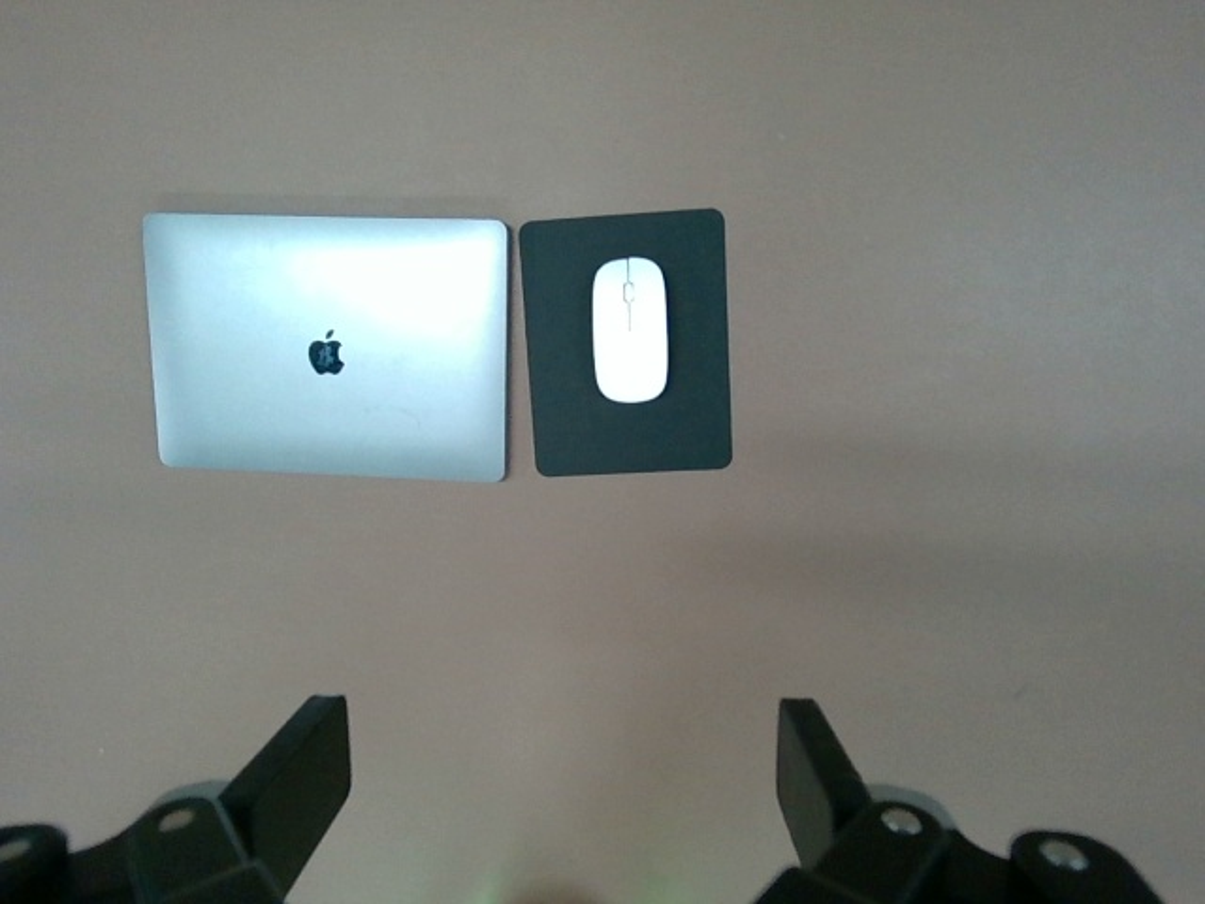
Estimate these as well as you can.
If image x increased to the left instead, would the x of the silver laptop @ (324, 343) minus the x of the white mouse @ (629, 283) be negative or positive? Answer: Positive
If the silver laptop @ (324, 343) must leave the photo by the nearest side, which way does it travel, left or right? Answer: Left
